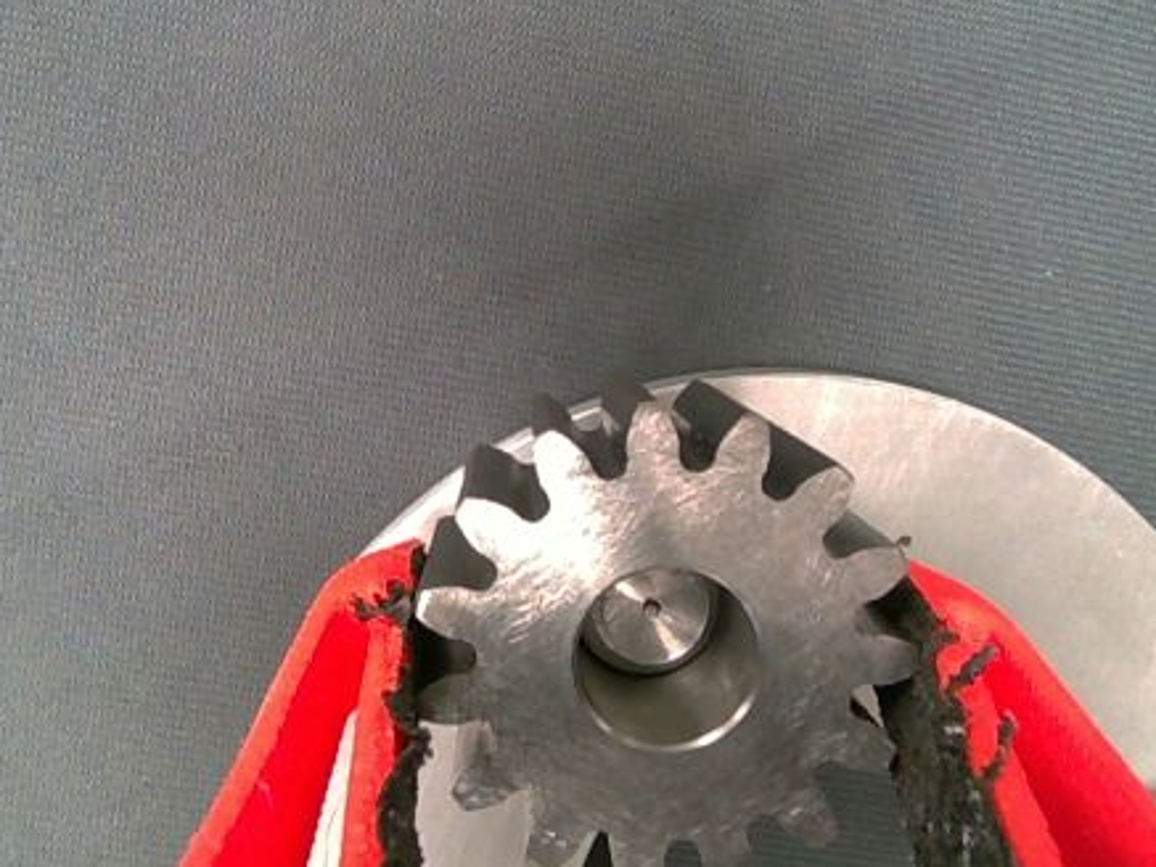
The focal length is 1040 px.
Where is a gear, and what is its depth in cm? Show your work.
Pixel: (678, 654)
Edges: (637, 388), (686, 838)
Size in the image = √((686 − 637)² + (838 − 388)²) = 453 px
Real size ≈ 3.7 cm
Distance from the camera = focal length × real size ÷ size in the image = 1040 × 3.7 ÷ 453 = 8.5 cm
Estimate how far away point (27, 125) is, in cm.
12.5
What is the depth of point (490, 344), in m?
0.13
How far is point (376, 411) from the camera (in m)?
0.13
